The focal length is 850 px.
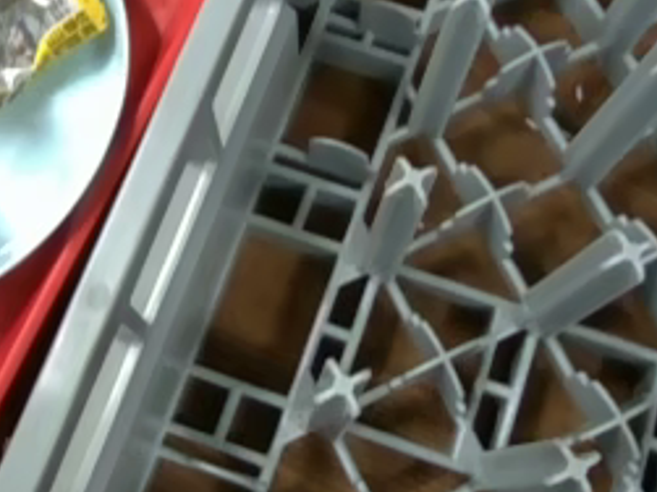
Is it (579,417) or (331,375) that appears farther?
(579,417)

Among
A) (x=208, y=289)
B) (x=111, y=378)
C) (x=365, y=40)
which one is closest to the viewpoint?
(x=111, y=378)

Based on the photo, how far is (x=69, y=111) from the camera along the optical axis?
284 mm

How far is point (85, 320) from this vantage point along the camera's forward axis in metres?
0.181

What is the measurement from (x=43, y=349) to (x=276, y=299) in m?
0.077

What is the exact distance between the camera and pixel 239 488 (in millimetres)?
263

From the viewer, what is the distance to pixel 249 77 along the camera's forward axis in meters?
0.235

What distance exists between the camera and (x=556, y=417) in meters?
0.267

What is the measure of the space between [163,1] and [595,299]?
18.3 cm

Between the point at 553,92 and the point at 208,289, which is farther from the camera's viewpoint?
the point at 553,92

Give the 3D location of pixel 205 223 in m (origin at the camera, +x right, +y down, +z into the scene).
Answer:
(-0.034, -0.006, 0.233)

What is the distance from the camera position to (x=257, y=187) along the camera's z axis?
0.903ft

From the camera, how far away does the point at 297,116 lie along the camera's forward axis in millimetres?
293

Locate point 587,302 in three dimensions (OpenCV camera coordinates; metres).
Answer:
(0.069, 0.015, 0.233)

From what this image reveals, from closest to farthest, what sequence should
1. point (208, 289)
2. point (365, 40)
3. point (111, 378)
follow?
point (111, 378) < point (208, 289) < point (365, 40)

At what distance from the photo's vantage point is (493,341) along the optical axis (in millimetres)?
267

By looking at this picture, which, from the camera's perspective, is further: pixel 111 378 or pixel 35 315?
pixel 35 315

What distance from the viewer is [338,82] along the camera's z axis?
0.977 feet

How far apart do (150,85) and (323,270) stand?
0.282ft

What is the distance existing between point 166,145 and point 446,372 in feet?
0.383

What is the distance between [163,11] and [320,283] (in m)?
0.114

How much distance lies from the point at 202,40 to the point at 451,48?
2.75 inches

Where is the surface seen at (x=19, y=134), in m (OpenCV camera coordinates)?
(-0.106, -0.038, 0.284)
